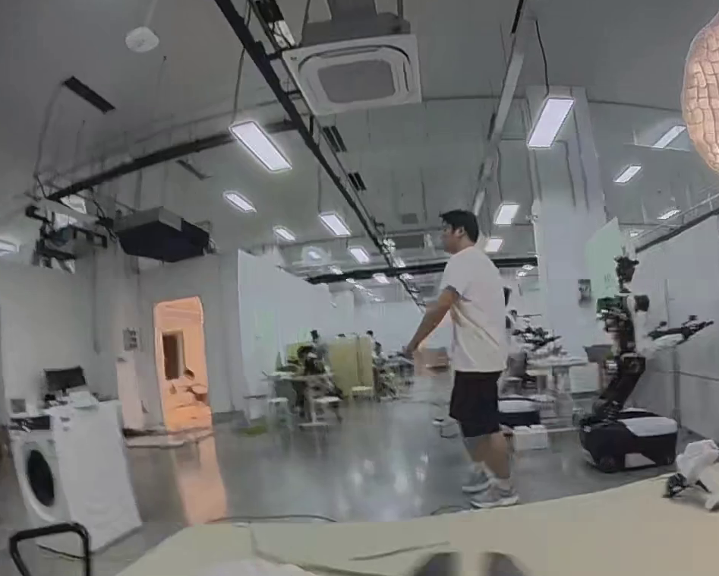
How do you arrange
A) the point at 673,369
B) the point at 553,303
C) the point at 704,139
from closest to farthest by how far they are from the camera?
the point at 704,139
the point at 673,369
the point at 553,303

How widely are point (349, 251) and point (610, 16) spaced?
5.979 meters

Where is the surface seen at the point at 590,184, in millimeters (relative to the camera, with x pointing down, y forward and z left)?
(-1792, 6065, -3501)

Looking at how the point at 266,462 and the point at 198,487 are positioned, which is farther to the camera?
the point at 266,462

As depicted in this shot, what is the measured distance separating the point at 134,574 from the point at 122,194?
761.3 cm

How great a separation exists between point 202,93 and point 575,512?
22.504 ft

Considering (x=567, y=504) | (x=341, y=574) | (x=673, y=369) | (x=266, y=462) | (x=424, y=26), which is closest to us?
(x=341, y=574)

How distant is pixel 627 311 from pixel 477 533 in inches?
88.20

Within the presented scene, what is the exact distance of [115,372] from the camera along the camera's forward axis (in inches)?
269.74

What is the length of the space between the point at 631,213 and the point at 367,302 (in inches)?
217.41

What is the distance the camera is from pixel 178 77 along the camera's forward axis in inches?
220.49

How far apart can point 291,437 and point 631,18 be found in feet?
23.154

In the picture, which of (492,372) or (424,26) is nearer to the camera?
(492,372)

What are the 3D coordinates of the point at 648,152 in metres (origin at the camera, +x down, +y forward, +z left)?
(-2.924, 6.842, -5.274)

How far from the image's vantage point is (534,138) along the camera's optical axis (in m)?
4.790

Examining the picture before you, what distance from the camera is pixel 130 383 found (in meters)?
6.978

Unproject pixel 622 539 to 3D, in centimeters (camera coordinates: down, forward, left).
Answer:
(56.4, 72.6, -58.2)

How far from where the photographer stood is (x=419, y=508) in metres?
2.414

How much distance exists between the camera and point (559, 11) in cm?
446.3

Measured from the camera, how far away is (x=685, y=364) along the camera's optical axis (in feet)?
9.399

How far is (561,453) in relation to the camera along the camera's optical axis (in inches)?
119.85

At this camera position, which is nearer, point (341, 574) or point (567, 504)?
point (341, 574)

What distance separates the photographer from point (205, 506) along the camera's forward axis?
2.947 m
